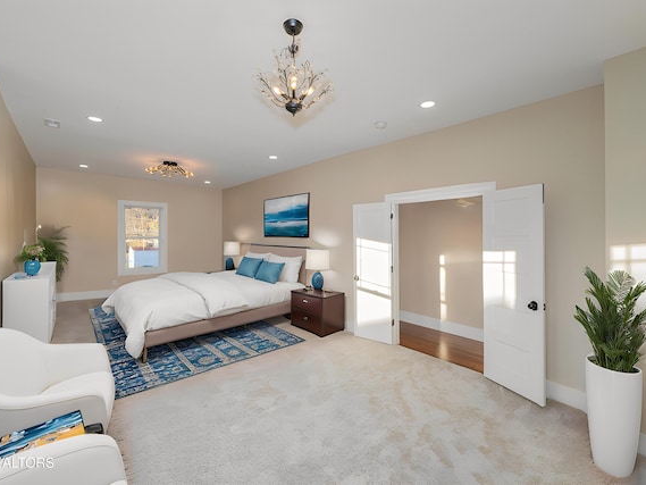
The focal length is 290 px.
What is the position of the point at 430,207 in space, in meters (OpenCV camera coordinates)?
(1.68, -0.55, 4.66)

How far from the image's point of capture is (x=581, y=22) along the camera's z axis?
180cm

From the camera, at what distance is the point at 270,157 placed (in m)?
4.74

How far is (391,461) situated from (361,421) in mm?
418

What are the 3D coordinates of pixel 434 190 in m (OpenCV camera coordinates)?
(1.31, -0.62, 3.52)

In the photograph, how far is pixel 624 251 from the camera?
6.94 feet

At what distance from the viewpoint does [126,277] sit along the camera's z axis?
21.7 ft

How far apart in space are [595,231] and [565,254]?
28cm

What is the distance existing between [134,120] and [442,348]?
15.1 feet

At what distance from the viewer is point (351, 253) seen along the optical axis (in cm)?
447

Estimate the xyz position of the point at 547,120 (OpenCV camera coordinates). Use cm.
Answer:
(205, -111, 274)

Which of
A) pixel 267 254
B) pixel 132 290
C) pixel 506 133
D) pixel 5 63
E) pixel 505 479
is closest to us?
pixel 505 479

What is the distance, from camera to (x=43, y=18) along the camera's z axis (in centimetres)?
171

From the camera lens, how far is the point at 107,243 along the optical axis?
635 centimetres

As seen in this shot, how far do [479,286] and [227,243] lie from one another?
5.40 metres

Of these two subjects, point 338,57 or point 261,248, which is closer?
point 338,57

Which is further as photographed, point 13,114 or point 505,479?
point 13,114

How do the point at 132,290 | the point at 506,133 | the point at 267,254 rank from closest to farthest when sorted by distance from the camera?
the point at 506,133 → the point at 132,290 → the point at 267,254

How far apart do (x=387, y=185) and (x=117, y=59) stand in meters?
3.10

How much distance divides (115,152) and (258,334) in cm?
360

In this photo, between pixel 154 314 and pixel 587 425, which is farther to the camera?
pixel 154 314

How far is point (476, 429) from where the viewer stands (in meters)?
2.24

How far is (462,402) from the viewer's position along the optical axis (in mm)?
2599
